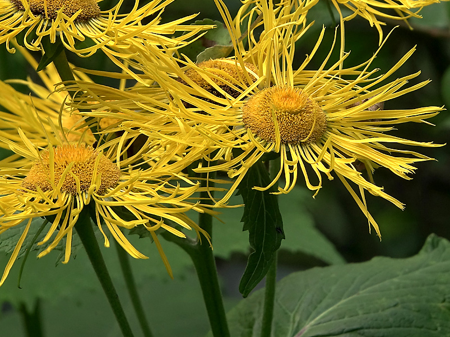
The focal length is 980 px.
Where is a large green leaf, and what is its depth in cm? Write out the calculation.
Pixel: (259, 226)
Edges: (246, 295), (260, 163)
Apparent size = sqrt((260 - 246)^2 + (295 - 163)^2) = 133 px
Real size ≈ 3.2 cm
Distance from the camera = focal length * real size / apparent size = 980 * 3.2 / 133 = 23.6 cm
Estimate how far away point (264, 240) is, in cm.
23.3
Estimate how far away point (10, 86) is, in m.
0.275
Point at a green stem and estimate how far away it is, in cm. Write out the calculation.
Pixel: (69, 77)
Edges: (56, 52), (97, 141)
Apparent size = sqrt((97 - 56)^2 + (141 - 52)^2) = 98 px
Real size ≈ 2.5 cm
Distance from the camera = focal length * real size / apparent size = 980 * 2.5 / 98 = 25.0 cm
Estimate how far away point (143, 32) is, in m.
0.247
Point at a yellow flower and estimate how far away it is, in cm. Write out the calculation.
Pixel: (275, 116)
Edges: (82, 101), (435, 145)
Apparent size = sqrt((435 - 82)^2 + (145 - 101)^2) = 356 px
Real size ≈ 8.8 cm
Distance from the camera = focal length * real size / apparent size = 980 * 8.8 / 356 = 24.2 cm
